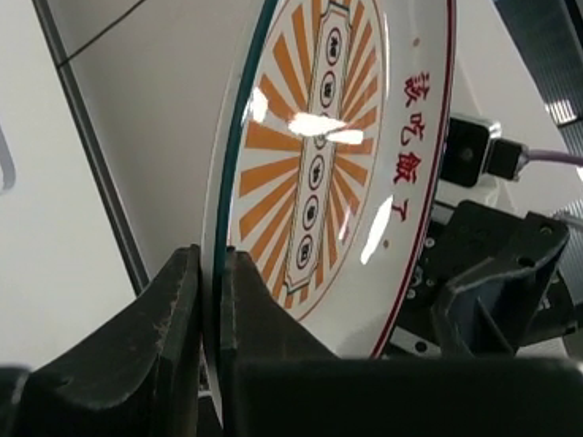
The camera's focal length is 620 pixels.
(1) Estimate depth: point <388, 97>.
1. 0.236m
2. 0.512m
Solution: 1
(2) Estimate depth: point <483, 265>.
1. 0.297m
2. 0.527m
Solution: 1
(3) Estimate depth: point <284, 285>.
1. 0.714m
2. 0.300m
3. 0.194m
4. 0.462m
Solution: 3
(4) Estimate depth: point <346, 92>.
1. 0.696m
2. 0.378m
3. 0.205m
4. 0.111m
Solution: 3
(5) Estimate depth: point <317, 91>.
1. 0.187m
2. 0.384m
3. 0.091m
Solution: 1
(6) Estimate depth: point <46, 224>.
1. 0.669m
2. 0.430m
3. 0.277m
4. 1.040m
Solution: 1
